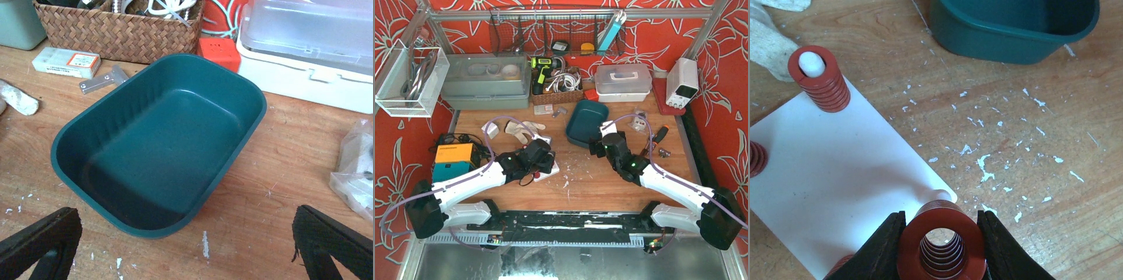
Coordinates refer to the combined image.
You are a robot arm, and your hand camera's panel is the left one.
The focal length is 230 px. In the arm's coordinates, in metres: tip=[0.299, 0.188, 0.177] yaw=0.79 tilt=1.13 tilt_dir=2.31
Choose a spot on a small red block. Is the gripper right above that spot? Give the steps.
Small red block: pixel (217, 52)
Going straight down, the gripper lands at: (172, 272)
Offset right in the image ≈ 0.054 m
Offset up in the image ≈ 0.288 m
Image right, in the arm's axes = (cos(yaw), sin(yaw)) = (cos(0.79), sin(0.79)) = (0.704, 0.710)
Image up, in the arm's axes = (-sin(yaw), cos(yaw)) = (-0.710, 0.704)
Move = offset right × image right + offset up × image up = 0.054 × (0.704, 0.710) + 0.288 × (-0.710, 0.704) = (-0.166, 0.241) m
Goal = tip + move = (0.299, 0.188) + (-0.166, 0.241) = (0.133, 0.429) m
Length of the move = √((-0.166)² + 0.241²) = 0.293 m
Lined up (within 0.02 m)? 0.293 ≥ 0.02, so no
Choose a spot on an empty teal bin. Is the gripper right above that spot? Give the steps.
Empty teal bin: pixel (161, 146)
Going straight down, the gripper lands at: (172, 272)
Offset right in the image ≈ -0.022 m
Offset up in the image ≈ 0.149 m
Image right, in the arm's axes = (cos(yaw), sin(yaw)) = (cos(0.79), sin(0.79)) = (0.704, 0.710)
Image up, in the arm's axes = (-sin(yaw), cos(yaw)) = (-0.710, 0.704)
Move = offset right × image right + offset up × image up = -0.022 × (0.704, 0.710) + 0.149 × (-0.710, 0.704) = (-0.121, 0.089) m
Goal = tip + move = (0.299, 0.188) + (-0.121, 0.089) = (0.178, 0.277) m
Length of the move = √((-0.121)² + 0.089²) = 0.150 m
Lined up (within 0.02 m)? 0.150 ≥ 0.02, so no
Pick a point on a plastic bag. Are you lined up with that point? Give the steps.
Plastic bag: pixel (355, 175)
Going straight down, the gripper lands at: (172, 272)
Offset right in the image ≈ 0.209 m
Offset up in the image ≈ 0.097 m
Image right, in the arm's axes = (cos(yaw), sin(yaw)) = (cos(0.79), sin(0.79)) = (0.704, 0.710)
Image up, in the arm's axes = (-sin(yaw), cos(yaw)) = (-0.710, 0.704)
Move = offset right × image right + offset up × image up = 0.209 × (0.704, 0.710) + 0.097 × (-0.710, 0.704) = (0.078, 0.217) m
Goal = tip + move = (0.299, 0.188) + (0.078, 0.217) = (0.377, 0.405) m
Length of the move = √(0.078² + 0.217²) = 0.231 m
Lined up (within 0.02 m)? 0.231 ≥ 0.02, so no
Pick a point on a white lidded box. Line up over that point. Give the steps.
White lidded box: pixel (309, 47)
Going straight down, the gripper lands at: (172, 272)
Offset right in the image ≈ 0.177 m
Offset up in the image ≈ 0.264 m
Image right, in the arm's axes = (cos(yaw), sin(yaw)) = (cos(0.79), sin(0.79)) = (0.704, 0.710)
Image up, in the arm's axes = (-sin(yaw), cos(yaw)) = (-0.710, 0.704)
Move = offset right × image right + offset up × image up = 0.177 × (0.704, 0.710) + 0.264 × (-0.710, 0.704) = (-0.063, 0.312) m
Goal = tip + move = (0.299, 0.188) + (-0.063, 0.312) = (0.236, 0.500) m
Length of the move = √((-0.063)² + 0.312²) = 0.318 m
Lined up before moving (within 0.02 m)? 0.318 ≥ 0.02, so no
